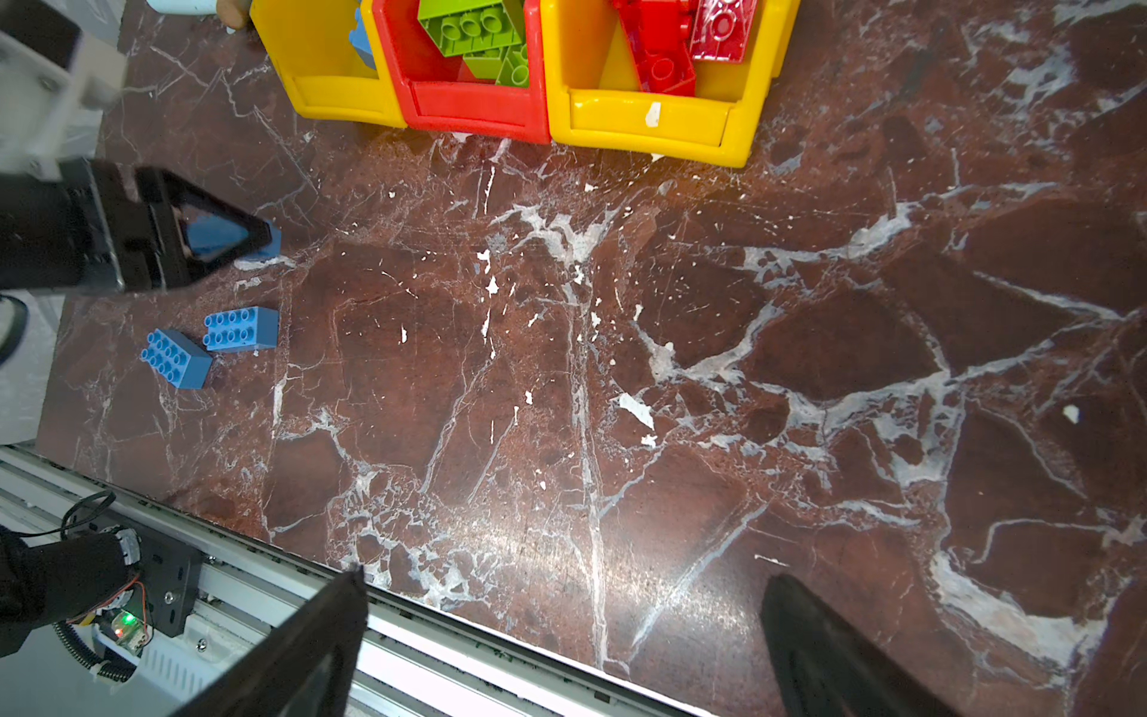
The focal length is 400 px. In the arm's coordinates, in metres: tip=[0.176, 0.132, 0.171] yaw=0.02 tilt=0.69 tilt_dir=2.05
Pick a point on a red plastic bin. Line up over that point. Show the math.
Red plastic bin: pixel (448, 106)
Where the gripper would land: (647, 485)
Error right in the picture: about -0.120 m
Error up in the picture: about 0.239 m
Picture right, in the arm's axes = (cos(yaw), sin(yaw)) = (cos(0.02), sin(0.02)) = (1.000, 0.020)
Picture up, in the arm's axes = (-sin(yaw), cos(yaw)) = (-0.020, 1.000)
Move = error right * picture right + error up * picture up = -0.120 * (1.000, 0.020) + 0.239 * (-0.020, 1.000) = (-0.125, 0.237) m
Goal = tip + move = (0.176, 0.132) + (-0.125, 0.237) = (0.051, 0.369) m
Distance to move = sqrt((-0.125)^2 + 0.237^2) = 0.268 m
Lined up already (within 0.02 m)? 0.268 >= 0.02, so no
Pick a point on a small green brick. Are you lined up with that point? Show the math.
Small green brick: pixel (468, 25)
Where the gripper would land: (647, 485)
Error right in the picture: about -0.101 m
Error up in the picture: about 0.286 m
Picture right, in the arm's axes = (cos(yaw), sin(yaw)) = (cos(0.02), sin(0.02)) = (1.000, 0.020)
Picture up, in the arm's axes = (-sin(yaw), cos(yaw)) = (-0.020, 1.000)
Move = error right * picture right + error up * picture up = -0.101 * (1.000, 0.020) + 0.286 * (-0.020, 1.000) = (-0.107, 0.284) m
Goal = tip + move = (0.176, 0.132) + (-0.107, 0.284) = (0.069, 0.416) m
Distance to move = sqrt((-0.107)^2 + 0.284^2) = 0.303 m
Lined up (within 0.02 m)? 0.303 >= 0.02, so no
